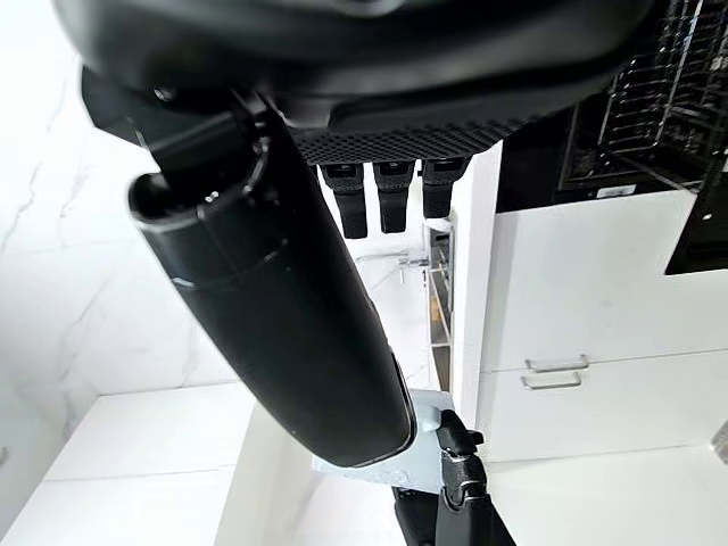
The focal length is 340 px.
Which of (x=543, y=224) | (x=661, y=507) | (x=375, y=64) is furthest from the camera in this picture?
(x=661, y=507)

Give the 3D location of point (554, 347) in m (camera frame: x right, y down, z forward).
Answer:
(0.416, 0.144, 0.753)

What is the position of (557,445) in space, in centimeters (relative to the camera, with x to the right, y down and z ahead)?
(54.0, 45.7, 95.8)

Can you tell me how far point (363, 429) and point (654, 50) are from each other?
65.7 centimetres

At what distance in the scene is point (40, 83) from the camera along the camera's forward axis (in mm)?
834

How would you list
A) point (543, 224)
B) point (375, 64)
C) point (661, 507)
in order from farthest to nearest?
1. point (661, 507)
2. point (543, 224)
3. point (375, 64)

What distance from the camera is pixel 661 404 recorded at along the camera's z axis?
0.87m

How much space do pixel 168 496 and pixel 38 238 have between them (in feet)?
2.84

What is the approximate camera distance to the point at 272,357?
6.4 centimetres

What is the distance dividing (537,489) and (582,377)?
40.3 cm

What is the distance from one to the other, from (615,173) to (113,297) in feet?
4.57

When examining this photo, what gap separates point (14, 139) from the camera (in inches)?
35.01

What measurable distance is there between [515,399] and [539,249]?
0.42 metres

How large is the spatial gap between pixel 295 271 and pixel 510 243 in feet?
2.02

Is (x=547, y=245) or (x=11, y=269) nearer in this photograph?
(x=547, y=245)

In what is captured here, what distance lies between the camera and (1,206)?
3.190ft

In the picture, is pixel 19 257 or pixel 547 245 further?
pixel 19 257

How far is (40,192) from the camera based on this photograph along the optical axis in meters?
0.96

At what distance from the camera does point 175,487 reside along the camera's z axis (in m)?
1.04

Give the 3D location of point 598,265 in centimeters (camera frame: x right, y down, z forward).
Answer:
(43.5, -2.9, 63.9)

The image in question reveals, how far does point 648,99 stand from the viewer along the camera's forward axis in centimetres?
50.2

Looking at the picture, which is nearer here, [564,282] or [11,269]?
[564,282]

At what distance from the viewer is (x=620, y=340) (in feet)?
2.44
